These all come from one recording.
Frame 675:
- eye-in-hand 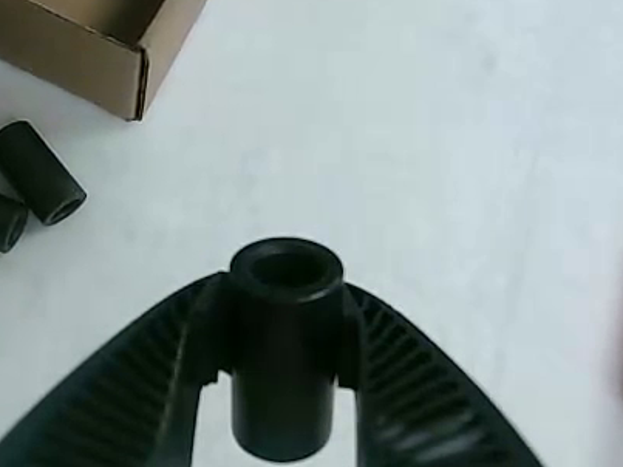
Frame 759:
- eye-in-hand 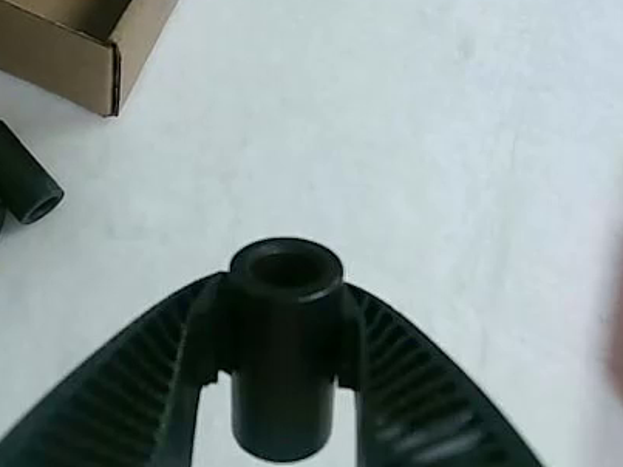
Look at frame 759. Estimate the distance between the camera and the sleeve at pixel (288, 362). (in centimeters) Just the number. 12.4
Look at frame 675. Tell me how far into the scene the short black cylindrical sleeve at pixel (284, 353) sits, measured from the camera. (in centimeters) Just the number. 12.3
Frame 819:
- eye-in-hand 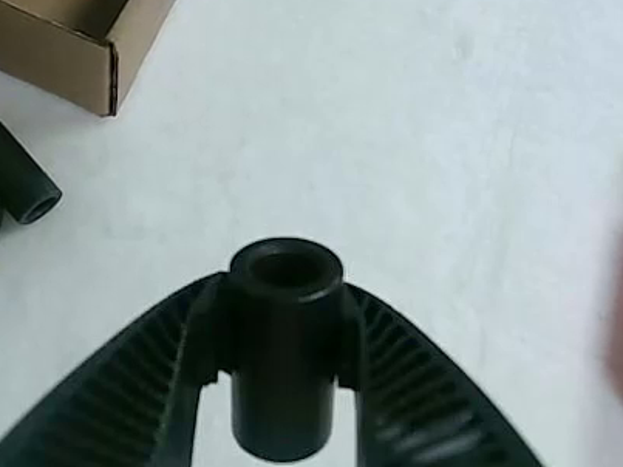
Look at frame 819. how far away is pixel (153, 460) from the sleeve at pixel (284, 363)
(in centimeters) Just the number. 4.0
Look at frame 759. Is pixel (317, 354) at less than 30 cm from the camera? Yes.
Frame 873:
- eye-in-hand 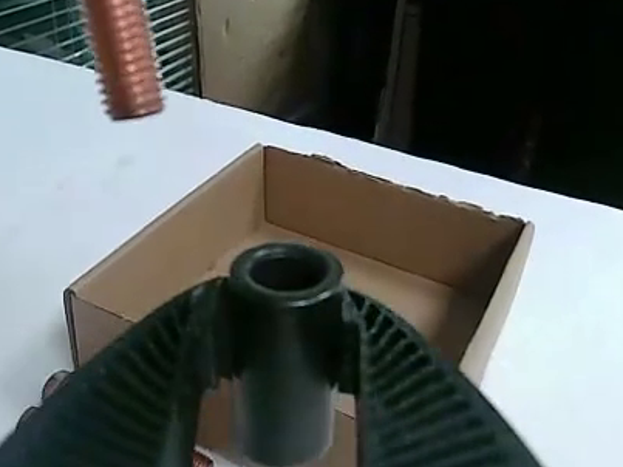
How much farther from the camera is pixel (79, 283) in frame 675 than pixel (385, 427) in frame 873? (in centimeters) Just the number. 14.9
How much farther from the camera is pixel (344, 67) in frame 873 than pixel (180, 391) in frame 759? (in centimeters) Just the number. 165.0
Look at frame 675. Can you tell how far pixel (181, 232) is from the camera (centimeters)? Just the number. 25.6
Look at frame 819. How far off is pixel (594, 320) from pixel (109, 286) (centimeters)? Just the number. 19.2
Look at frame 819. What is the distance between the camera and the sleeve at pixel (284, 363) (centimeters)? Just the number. 12.4
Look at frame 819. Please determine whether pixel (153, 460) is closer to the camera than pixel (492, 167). Yes.
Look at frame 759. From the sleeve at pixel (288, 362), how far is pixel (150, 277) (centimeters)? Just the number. 13.6
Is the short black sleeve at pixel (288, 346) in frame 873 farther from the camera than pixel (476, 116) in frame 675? No.
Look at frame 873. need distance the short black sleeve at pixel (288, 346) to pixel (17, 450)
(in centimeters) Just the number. 4.8
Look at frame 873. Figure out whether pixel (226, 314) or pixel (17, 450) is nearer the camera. pixel (17, 450)
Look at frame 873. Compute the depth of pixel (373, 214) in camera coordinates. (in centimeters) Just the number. 36.9
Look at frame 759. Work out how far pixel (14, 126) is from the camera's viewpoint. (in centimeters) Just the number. 25.1
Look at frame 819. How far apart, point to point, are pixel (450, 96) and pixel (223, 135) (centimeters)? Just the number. 10.2
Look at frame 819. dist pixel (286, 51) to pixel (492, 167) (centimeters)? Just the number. 10.0
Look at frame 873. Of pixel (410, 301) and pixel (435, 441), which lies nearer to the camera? pixel (435, 441)
